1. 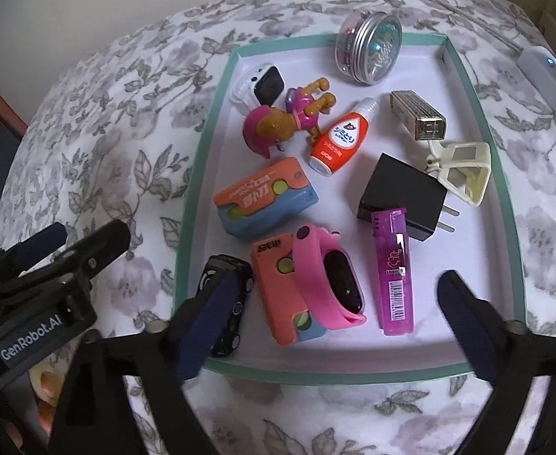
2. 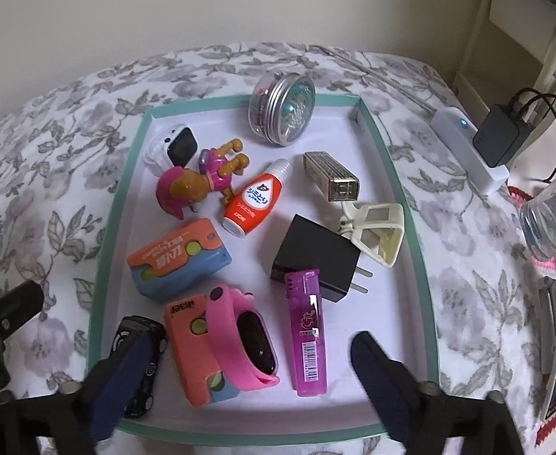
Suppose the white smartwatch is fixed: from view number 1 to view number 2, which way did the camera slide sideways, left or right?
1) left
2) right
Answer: 2
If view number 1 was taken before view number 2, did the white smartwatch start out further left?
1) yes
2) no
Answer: 2
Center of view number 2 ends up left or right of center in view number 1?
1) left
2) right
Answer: 2
